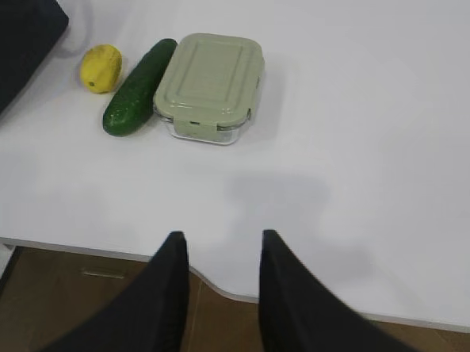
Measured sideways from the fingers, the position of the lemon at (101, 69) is 13.6 cm left.
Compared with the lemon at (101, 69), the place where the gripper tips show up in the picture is lower.
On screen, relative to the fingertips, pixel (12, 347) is lower.
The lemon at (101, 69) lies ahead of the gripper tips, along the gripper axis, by 38.1 cm.
